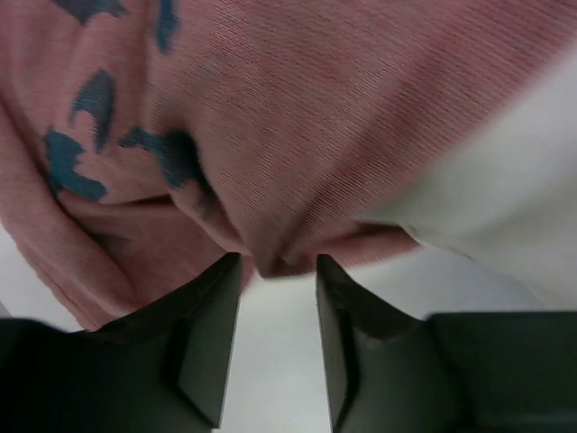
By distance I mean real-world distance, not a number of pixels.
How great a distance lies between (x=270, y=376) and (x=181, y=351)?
11.23 inches

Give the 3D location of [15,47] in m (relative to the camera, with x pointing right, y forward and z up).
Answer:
(-0.183, 0.232, 0.116)

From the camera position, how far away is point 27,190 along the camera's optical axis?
24.7 cm

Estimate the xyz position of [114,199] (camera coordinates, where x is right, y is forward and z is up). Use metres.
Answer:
(-0.123, 0.243, 0.015)

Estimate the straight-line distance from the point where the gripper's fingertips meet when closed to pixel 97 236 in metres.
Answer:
0.187

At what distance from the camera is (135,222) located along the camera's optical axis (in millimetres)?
262

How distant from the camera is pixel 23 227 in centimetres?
25.1

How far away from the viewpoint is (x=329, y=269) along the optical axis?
0.120 meters

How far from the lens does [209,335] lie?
0.095 metres

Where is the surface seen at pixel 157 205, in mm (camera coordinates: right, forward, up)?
(-97, 255, 12)

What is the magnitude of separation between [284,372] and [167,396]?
28.4 cm

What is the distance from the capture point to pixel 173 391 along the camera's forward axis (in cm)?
6.8

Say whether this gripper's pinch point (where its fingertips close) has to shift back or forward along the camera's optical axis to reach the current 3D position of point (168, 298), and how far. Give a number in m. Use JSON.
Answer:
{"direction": "back", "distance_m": 0.055}

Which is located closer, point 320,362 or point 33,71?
point 33,71

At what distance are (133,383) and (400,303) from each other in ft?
0.912

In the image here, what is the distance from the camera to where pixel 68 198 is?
252 millimetres

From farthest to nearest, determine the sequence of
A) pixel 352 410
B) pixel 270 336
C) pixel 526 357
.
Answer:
pixel 270 336
pixel 352 410
pixel 526 357

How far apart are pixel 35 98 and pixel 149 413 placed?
0.258 metres

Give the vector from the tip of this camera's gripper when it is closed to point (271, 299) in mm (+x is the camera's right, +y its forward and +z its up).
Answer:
(-11, 154, -51)

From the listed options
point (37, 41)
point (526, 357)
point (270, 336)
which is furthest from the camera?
point (270, 336)

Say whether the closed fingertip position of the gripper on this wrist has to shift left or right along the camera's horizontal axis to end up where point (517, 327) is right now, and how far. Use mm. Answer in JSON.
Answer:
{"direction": "right", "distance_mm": 28}

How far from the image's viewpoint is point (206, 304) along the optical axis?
3.63 inches

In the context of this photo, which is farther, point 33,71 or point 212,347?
point 33,71

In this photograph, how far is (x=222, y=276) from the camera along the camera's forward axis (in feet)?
0.372

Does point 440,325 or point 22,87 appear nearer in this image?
point 440,325

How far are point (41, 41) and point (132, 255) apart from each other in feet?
0.521

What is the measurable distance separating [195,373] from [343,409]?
0.115ft
